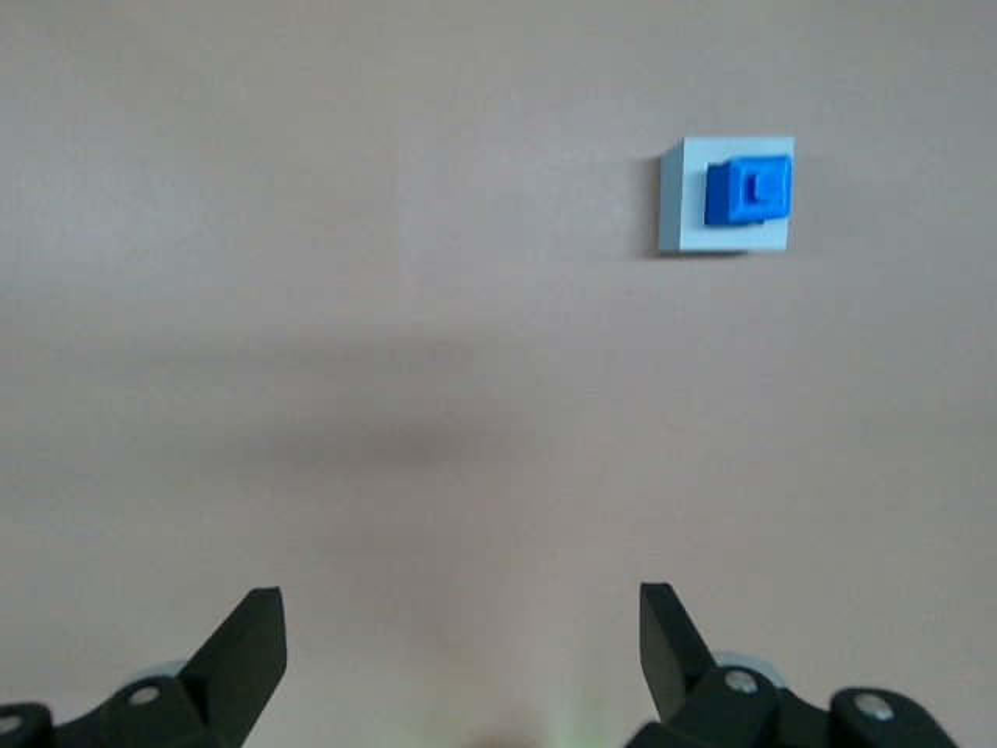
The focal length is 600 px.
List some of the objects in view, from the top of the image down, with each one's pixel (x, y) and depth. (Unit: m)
blue plastic block: [748, 189], 0.442 m
light blue square block: [683, 228], 0.508 m

